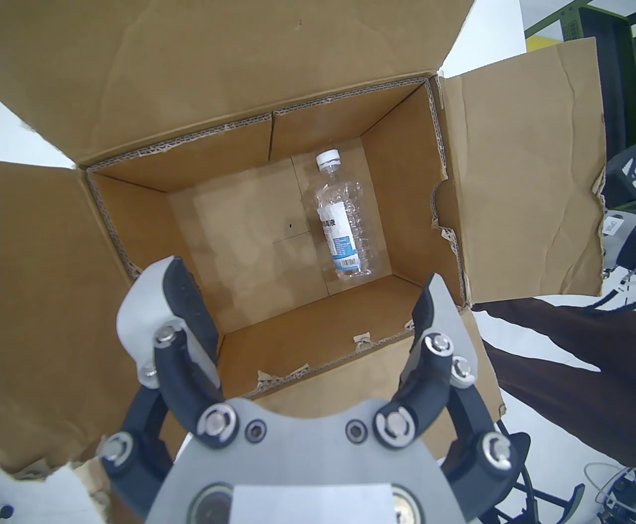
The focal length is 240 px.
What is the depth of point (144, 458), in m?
0.062
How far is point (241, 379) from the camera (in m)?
0.242
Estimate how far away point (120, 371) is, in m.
0.150
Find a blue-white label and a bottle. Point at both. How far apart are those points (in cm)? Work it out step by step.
Blue-white label: at (336, 228), depth ≈ 31.1 cm
Bottle: at (339, 195), depth ≈ 30.9 cm
Gap across the image ≈ 4.3 cm
Depth gap = 31.1 - 30.9 = 0.2 cm
Total distance = √(gap across the image² + depth gap²) = √(4.3² + 0.2²) = 4.3 cm
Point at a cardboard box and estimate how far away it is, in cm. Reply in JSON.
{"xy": [193, 119], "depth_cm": 16.8}
